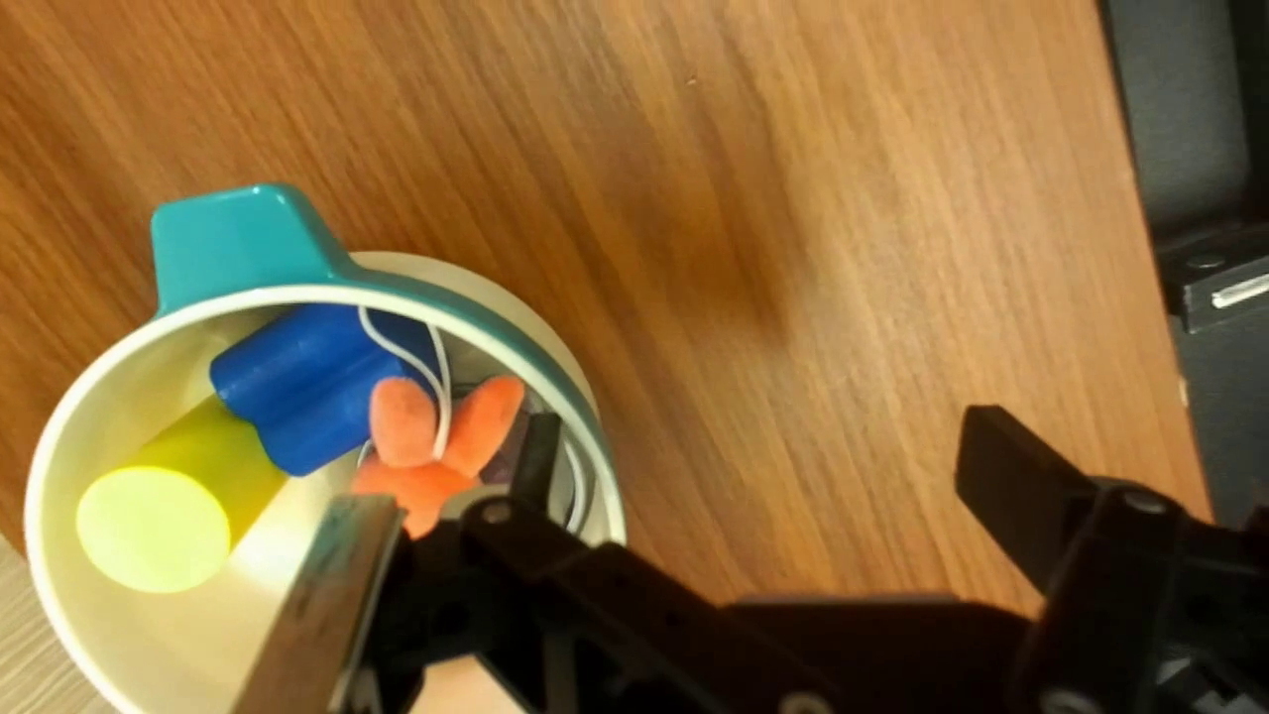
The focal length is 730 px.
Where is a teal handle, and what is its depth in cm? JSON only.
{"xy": [240, 239], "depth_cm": 13.6}
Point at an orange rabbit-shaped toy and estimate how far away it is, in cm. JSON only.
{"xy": [399, 472], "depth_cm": 16.3}
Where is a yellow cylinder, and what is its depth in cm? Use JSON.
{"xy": [170, 509], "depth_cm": 14.5}
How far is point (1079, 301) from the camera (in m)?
0.218
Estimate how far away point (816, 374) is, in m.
0.218
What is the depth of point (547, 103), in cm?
19.1
